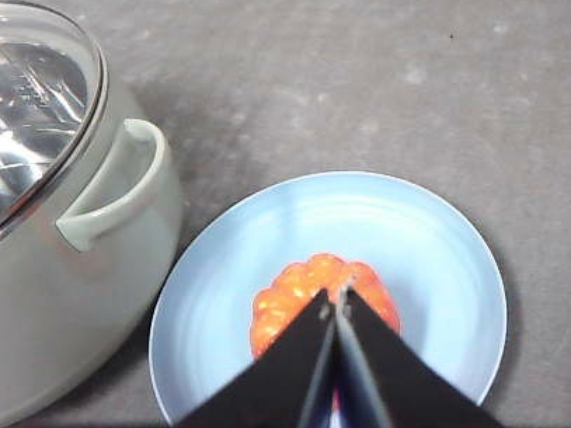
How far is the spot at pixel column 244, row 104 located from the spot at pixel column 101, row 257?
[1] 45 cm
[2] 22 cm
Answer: 2
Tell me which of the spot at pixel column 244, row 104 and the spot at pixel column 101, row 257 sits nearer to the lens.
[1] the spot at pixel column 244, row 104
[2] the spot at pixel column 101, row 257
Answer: 2
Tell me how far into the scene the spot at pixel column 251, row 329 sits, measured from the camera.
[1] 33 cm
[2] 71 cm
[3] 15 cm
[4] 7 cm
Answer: 1
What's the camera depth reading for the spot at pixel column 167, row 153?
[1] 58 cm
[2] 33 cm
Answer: 2
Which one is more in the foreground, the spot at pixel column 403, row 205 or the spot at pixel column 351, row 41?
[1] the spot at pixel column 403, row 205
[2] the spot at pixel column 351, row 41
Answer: 1
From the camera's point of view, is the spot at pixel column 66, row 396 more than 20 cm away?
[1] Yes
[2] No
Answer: 1
